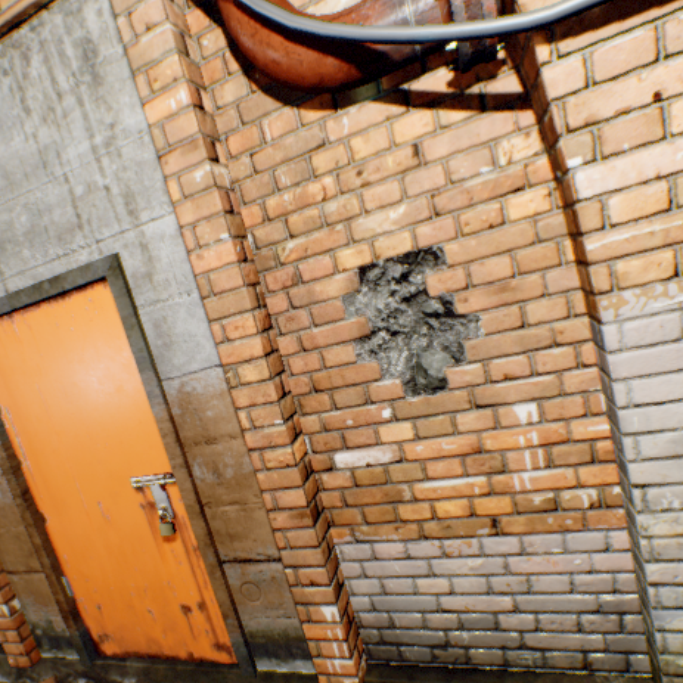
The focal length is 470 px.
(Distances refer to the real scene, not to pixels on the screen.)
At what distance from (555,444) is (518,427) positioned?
143 mm

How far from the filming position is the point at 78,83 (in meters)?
1.96

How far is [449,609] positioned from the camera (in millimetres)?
2062

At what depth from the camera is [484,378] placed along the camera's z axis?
1.86m

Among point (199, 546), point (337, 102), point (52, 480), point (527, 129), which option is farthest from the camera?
point (52, 480)

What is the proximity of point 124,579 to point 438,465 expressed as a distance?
6.22 ft

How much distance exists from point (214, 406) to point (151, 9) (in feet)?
4.96

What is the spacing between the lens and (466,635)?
81.2 inches

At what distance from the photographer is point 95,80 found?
1937 millimetres

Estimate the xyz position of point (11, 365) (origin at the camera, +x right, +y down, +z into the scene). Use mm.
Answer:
(-1785, 128, 2364)

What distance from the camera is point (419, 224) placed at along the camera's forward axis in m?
1.82

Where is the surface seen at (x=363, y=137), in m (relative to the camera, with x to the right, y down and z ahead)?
(0.07, -0.73, 1.82)

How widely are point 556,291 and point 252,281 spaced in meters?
1.12

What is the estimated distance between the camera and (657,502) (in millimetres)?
1609

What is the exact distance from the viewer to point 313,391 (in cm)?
204

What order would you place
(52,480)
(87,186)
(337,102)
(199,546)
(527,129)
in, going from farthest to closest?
1. (52,480)
2. (199,546)
3. (87,186)
4. (337,102)
5. (527,129)

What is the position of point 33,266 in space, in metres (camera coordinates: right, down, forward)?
(-1.50, -0.36, 2.18)

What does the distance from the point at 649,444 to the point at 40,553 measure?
3047 mm

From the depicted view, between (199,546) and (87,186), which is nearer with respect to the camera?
(87,186)

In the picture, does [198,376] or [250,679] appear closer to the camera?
[198,376]

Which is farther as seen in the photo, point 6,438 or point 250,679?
point 6,438

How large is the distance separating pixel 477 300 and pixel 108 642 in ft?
9.39

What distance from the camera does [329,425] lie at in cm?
204
